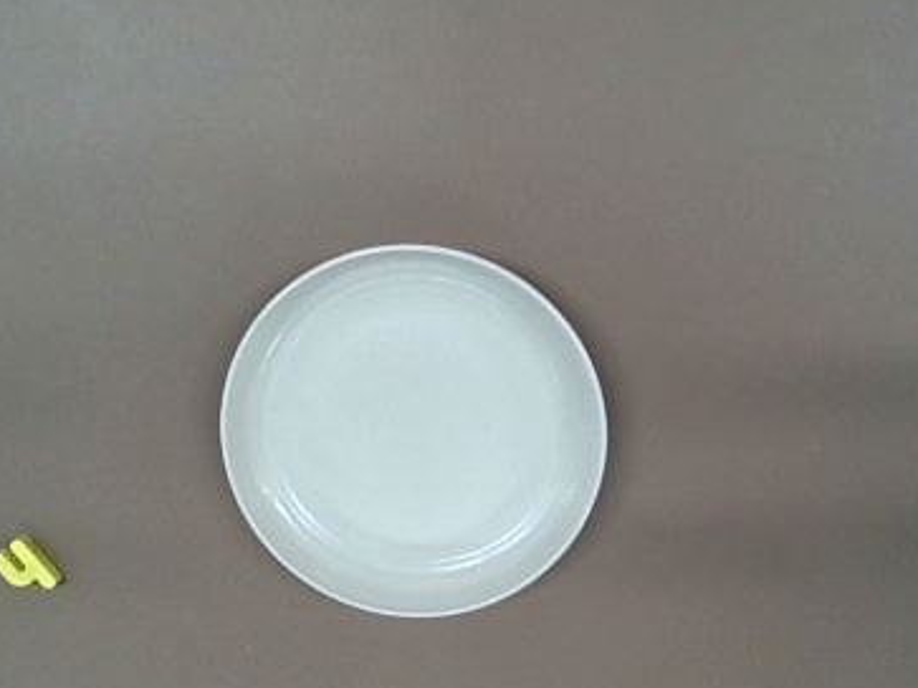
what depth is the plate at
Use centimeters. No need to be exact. Looks like 52 centimeters.
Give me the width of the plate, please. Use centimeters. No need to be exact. I'd put it at 20 centimeters.
